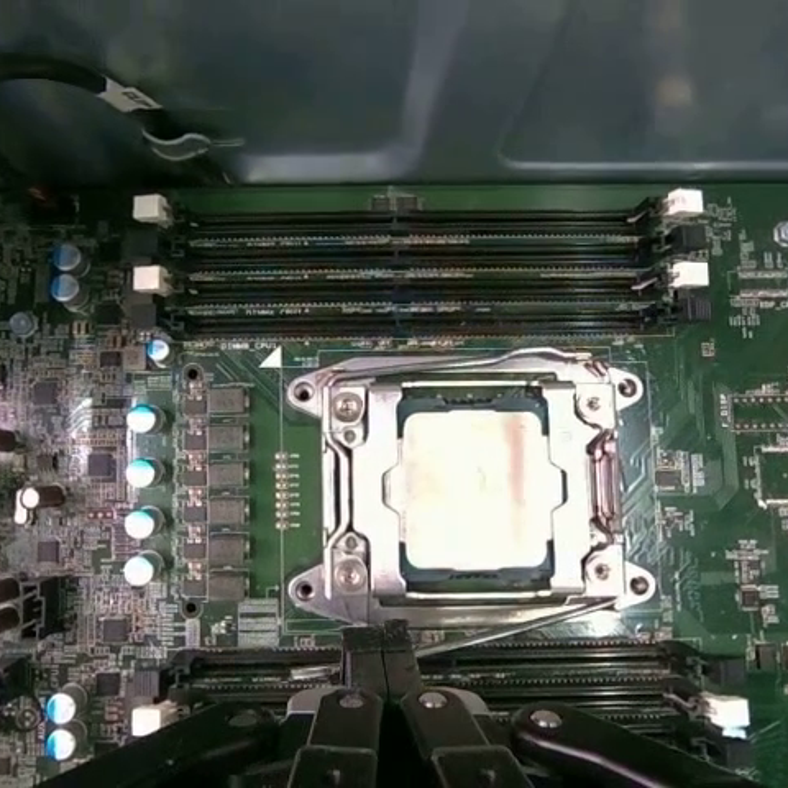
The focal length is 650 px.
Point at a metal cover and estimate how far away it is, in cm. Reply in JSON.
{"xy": [373, 494], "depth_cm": 17.9}
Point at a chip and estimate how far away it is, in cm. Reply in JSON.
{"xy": [475, 490], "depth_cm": 17.8}
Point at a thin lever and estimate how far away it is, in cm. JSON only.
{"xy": [539, 624], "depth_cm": 18.0}
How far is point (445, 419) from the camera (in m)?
0.18
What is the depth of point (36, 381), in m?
0.19
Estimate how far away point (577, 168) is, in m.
0.19
